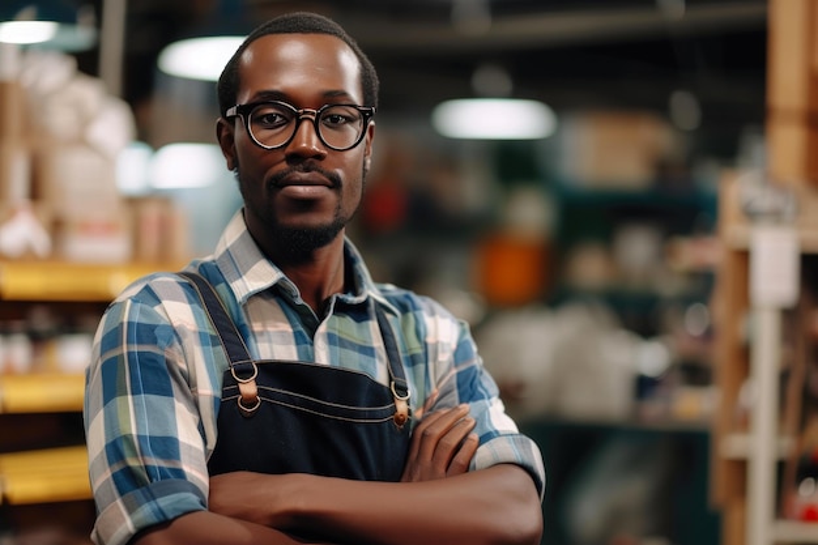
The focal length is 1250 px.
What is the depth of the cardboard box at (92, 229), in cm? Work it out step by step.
Edge pixels: (54, 233), (131, 233)
Actual span ~ 25.0 cm
Apparent span = 131 - 54 = 77 px
Distance from the camera = focal length * actual span / apparent span = 1250 * 25.0 / 77 = 405.8 cm
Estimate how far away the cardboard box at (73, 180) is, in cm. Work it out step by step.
Edge pixels: (36, 180), (115, 180)
Actual span ~ 25.6 cm
Apparent span = 115 - 36 = 79 px
Distance from the camera = focal length * actual span / apparent span = 1250 * 25.6 / 79 = 405.1 cm
